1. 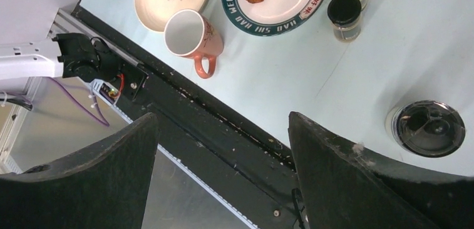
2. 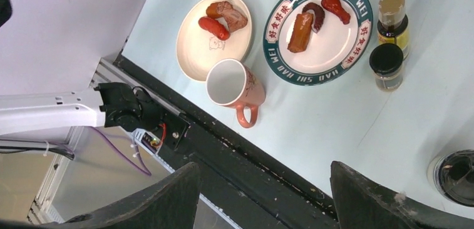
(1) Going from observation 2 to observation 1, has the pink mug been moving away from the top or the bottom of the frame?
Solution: The bottom.
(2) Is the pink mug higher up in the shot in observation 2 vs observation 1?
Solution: No.
